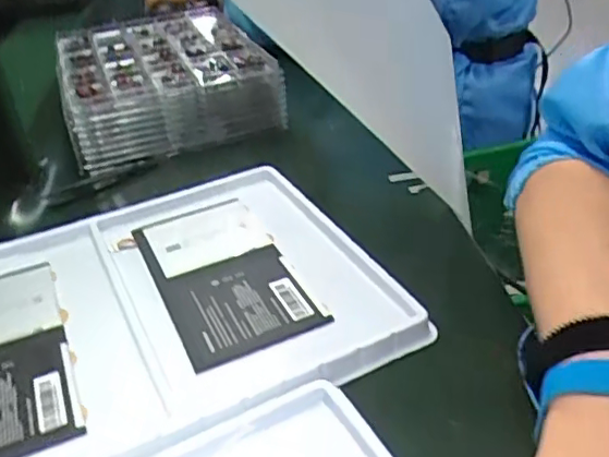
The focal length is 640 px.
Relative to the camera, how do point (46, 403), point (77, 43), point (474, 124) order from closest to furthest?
point (46, 403) → point (77, 43) → point (474, 124)

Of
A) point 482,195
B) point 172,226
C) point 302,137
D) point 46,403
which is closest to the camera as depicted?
point 46,403

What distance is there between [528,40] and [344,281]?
674 millimetres

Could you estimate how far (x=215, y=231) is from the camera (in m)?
0.486

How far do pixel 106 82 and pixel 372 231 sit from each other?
295 millimetres

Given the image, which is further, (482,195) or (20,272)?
(482,195)

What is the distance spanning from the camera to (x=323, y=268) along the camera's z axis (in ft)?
1.539

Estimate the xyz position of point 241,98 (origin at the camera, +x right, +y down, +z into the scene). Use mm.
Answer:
(-60, -123, 607)

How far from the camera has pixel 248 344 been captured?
0.384m

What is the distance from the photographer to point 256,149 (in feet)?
2.066

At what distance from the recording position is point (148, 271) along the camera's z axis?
1.504ft

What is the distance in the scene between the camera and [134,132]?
59.5 centimetres

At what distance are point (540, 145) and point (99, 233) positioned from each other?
12.75 inches

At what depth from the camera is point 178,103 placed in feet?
1.960

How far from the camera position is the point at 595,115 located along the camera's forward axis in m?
0.350

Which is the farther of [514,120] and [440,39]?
[514,120]

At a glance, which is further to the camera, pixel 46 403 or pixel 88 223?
pixel 88 223

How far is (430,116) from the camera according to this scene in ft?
1.658

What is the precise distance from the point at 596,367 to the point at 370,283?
7.09 inches

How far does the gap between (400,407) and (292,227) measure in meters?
0.188

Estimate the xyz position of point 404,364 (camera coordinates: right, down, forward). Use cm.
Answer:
(5.9, 8.0, 37.4)

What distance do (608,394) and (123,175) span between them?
465 millimetres

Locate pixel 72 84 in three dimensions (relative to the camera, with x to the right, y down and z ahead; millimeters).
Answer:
(-227, -141, 622)
